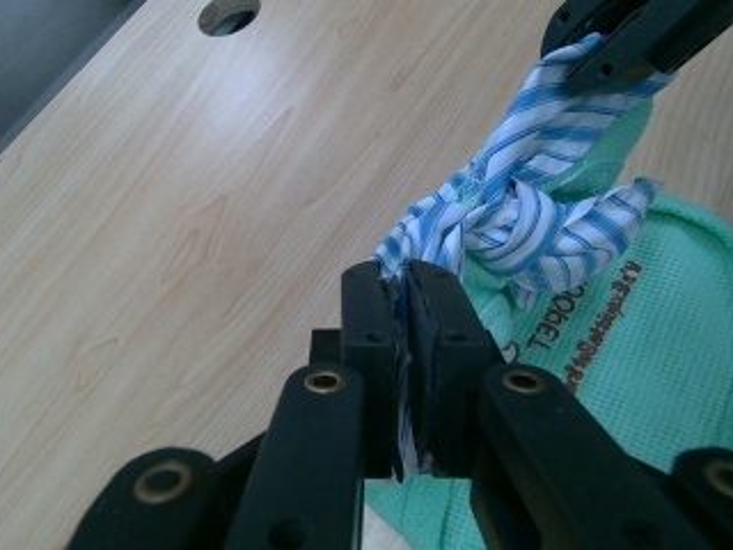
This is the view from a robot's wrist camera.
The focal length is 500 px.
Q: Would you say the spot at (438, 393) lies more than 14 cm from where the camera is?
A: No
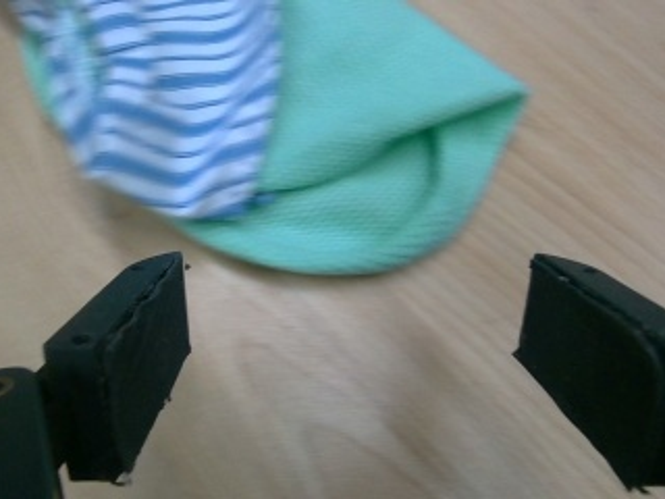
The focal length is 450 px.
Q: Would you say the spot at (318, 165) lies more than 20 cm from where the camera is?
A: No
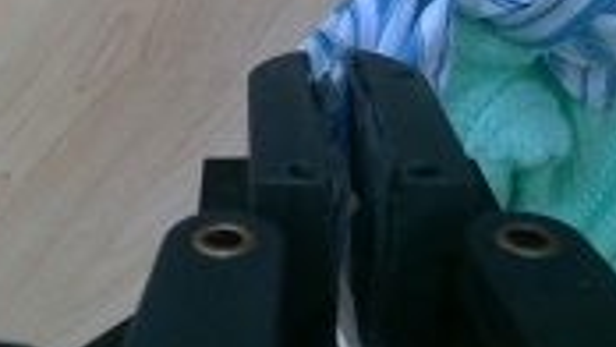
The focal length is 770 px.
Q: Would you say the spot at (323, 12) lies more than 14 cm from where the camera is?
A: Yes
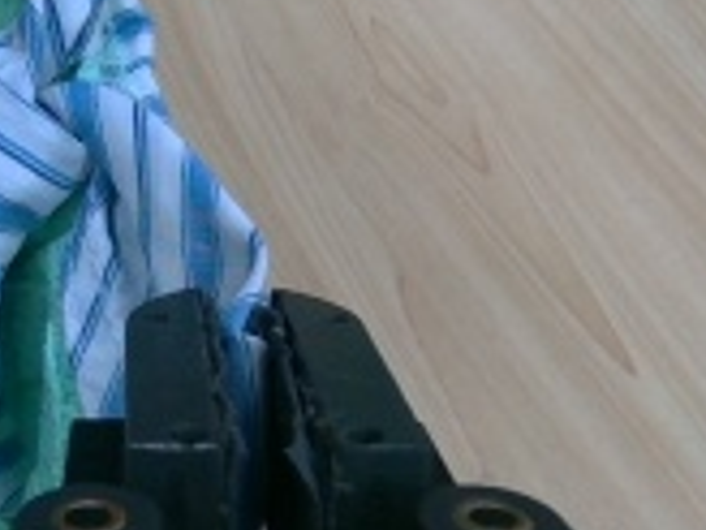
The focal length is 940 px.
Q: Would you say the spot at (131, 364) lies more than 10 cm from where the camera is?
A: No
